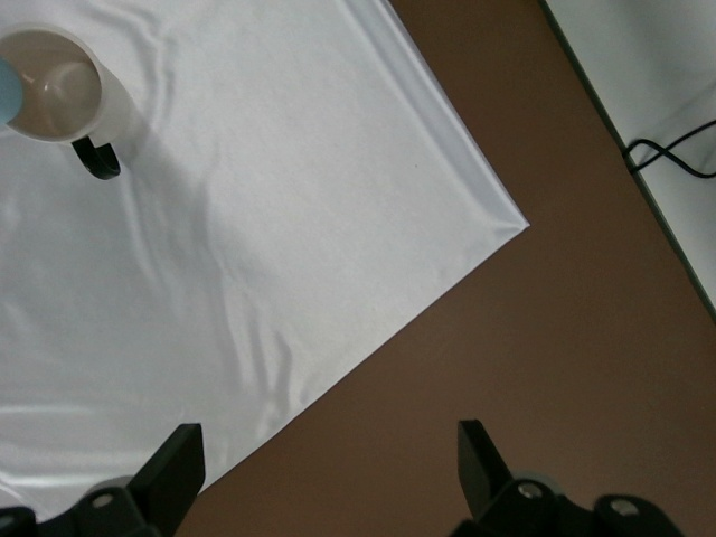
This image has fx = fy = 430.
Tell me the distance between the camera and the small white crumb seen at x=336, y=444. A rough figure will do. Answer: Not in view
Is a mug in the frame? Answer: Yes
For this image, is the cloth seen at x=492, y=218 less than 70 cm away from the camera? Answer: Yes
